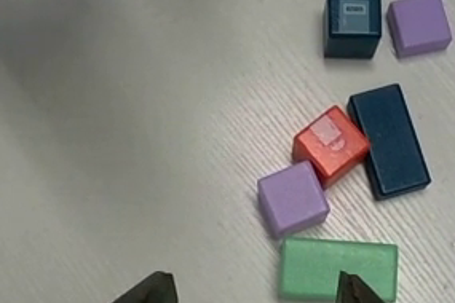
Input: If the green block at column 310, row 262 were nudged away from the picture's centre line, which way would it travel, left or right?
A) right
B) left
Output: A
Input: To move the green block at column 310, row 262 farther from the middle of the picture, which way would it have to go, left or right?
A) right
B) left
Output: A
Input: Ranking the objects by how close they appear to the image's bottom edge, closest first, does the purple block at column 292, row 201 rank above the dark blue cube at column 353, row 26?
A) yes
B) no
Output: A
